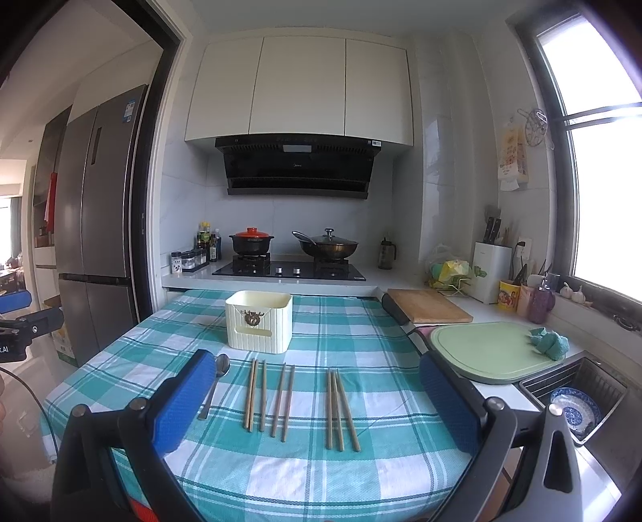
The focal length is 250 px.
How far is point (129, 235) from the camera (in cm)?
92.0
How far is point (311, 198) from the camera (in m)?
1.543
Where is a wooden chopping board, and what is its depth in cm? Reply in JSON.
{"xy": [426, 307], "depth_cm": 75.3}
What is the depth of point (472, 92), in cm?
78.2
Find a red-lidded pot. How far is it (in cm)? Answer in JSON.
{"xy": [250, 241], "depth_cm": 126.2}
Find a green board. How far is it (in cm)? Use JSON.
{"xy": [486, 352], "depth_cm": 45.5}
